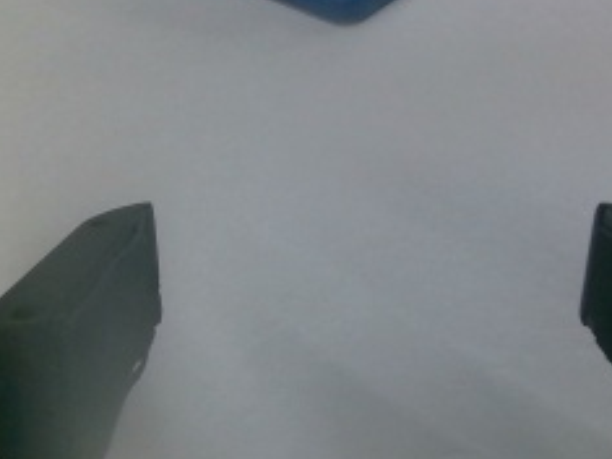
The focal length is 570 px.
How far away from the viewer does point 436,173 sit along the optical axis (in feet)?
0.560

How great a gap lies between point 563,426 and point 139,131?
153 millimetres

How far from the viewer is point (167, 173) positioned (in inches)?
7.09

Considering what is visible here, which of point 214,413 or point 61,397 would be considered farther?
point 214,413

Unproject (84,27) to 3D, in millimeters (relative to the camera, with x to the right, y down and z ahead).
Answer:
(-94, -86, 239)

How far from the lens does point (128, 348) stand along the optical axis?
0.264 ft

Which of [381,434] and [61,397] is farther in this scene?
[381,434]

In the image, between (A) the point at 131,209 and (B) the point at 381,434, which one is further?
(B) the point at 381,434

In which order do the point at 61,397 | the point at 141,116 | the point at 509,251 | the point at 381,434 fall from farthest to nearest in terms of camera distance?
the point at 141,116 → the point at 509,251 → the point at 381,434 → the point at 61,397

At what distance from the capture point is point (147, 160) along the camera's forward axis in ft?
0.604

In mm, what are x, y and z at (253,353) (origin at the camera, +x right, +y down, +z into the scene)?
(-13, 30, 140)

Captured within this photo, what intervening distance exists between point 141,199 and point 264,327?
0.060 metres

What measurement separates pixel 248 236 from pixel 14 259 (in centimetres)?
6.7

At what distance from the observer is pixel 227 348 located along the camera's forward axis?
0.141 meters

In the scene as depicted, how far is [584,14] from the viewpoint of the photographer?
0.707 ft

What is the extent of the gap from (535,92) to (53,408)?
177 millimetres

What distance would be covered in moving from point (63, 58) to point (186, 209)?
0.104 metres

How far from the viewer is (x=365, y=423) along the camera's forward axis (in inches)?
4.99

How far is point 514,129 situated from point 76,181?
5.56 inches

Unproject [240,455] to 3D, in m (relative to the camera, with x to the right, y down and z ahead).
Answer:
(-0.014, 0.048, 0.125)

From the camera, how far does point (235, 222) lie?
0.165 metres

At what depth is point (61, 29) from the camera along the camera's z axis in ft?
0.782

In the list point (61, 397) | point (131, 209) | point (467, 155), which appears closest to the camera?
point (61, 397)
